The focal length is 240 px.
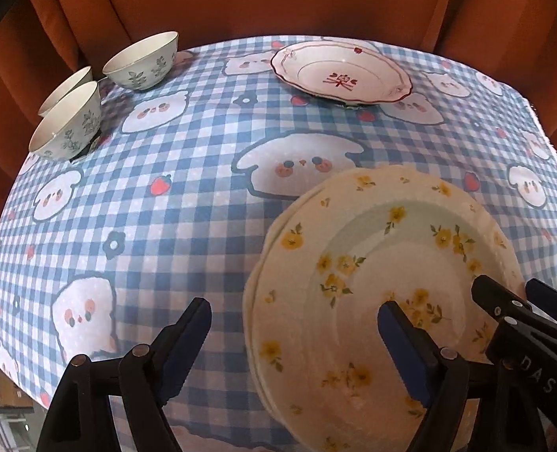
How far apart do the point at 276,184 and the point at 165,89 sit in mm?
259

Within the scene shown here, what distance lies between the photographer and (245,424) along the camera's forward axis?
12.7 cm

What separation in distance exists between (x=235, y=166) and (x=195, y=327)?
0.159 m

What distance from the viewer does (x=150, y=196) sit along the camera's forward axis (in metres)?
0.210

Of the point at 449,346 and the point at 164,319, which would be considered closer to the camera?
the point at 449,346

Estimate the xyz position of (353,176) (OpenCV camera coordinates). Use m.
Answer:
(0.051, -0.034, 0.158)

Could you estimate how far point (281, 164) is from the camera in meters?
0.218

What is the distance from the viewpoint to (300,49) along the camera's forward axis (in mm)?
279

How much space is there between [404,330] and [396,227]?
9.4 cm

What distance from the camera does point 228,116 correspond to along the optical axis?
0.813ft

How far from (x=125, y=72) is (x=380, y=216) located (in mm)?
353

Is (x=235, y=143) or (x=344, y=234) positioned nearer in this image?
(x=344, y=234)

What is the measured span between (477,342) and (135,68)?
46.7 centimetres

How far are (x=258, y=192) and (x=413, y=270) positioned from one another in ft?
0.454

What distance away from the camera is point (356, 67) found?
0.288 m

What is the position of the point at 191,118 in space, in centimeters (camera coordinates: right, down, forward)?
(-10.4, -12.8, 25.5)

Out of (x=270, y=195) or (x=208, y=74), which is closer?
(x=270, y=195)

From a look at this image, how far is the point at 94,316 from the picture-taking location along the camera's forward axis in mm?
160

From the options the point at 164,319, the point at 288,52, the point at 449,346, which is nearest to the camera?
the point at 449,346

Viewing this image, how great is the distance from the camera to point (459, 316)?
13.6cm

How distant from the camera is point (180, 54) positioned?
35.7cm

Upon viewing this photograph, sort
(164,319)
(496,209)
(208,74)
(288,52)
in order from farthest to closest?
(208,74)
(288,52)
(496,209)
(164,319)

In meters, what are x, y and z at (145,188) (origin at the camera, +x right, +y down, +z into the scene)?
(-0.133, -0.038, 0.215)
